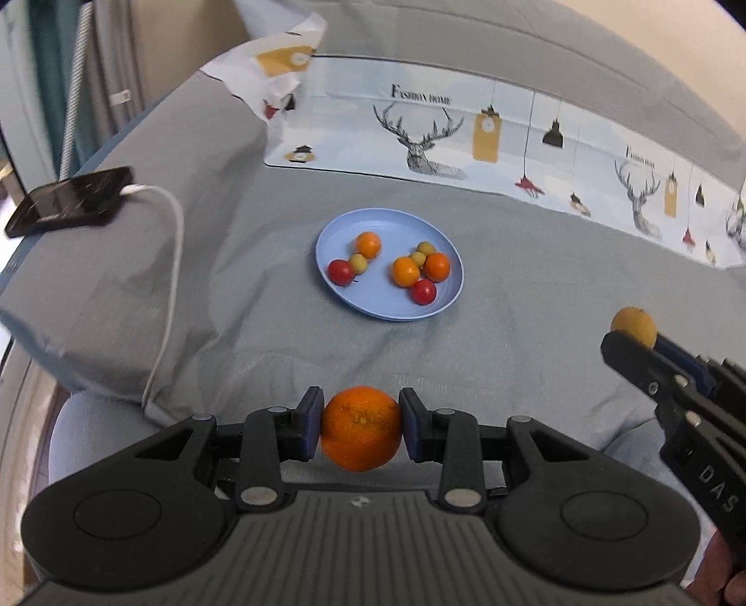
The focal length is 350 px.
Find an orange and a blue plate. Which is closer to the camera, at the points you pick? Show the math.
Orange: at (361, 422), depth ≈ 12.3 cm
Blue plate: at (374, 295), depth ≈ 43.0 cm
Depths: 12.3 < 43.0
Closer: orange
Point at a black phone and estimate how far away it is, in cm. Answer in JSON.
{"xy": [89, 198], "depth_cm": 23.5}
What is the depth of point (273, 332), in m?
0.377
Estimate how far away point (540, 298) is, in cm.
47.2
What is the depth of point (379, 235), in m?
0.491
